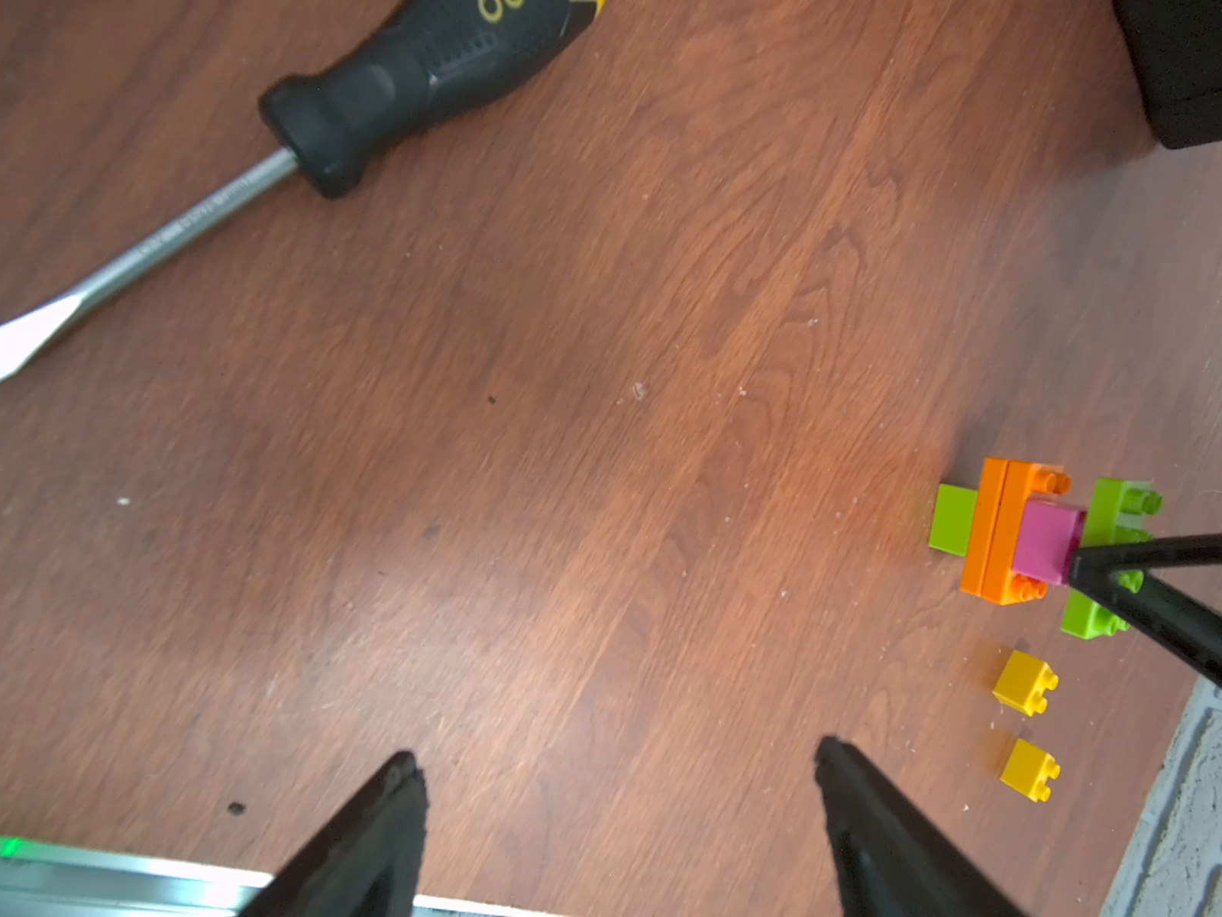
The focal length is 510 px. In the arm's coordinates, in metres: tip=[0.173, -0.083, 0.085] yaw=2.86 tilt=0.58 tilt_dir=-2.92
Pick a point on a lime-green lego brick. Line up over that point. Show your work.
Lime-green lego brick: pixel (957, 498)
Spot straight below the gripper: (502, 592)
Error right in the picture ≈ 0.231 m
Error up in the picture ≈ 0.002 m
Picture right, in the arm's axes = (cos(yaw), sin(yaw)) = (cos(2.86), sin(2.86)) = (-0.961, 0.278)
Picture up, in the arm's axes = (-sin(yaw), cos(yaw)) = (-0.278, -0.961)
Move = error right · picture right + error up · picture up = 0.231 · (-0.961, 0.278) + 0.002 · (-0.278, -0.961) = (-0.223, 0.062) m
New position = tip + move = (0.173, -0.083) + (-0.223, 0.062) = (-0.050, -0.021) m
Distance to move = √((-0.223)² + 0.062²) = 0.231 m
Lined up to begin with (within 0.02 m)? 0.231 ≥ 0.02, so no
